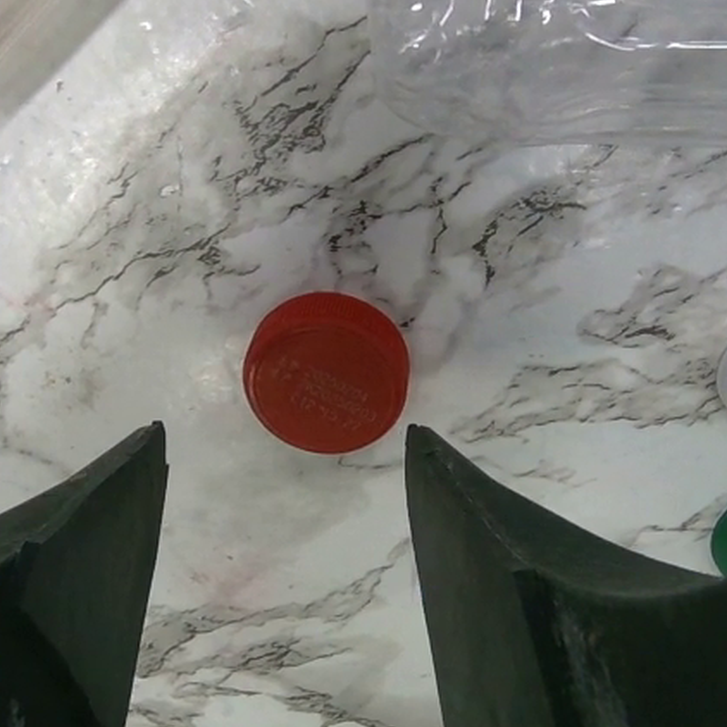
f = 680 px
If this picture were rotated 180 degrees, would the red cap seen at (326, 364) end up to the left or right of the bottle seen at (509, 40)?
Right.

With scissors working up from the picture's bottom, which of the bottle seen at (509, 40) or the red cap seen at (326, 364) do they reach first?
The red cap.

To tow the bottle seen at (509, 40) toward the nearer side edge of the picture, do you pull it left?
No.

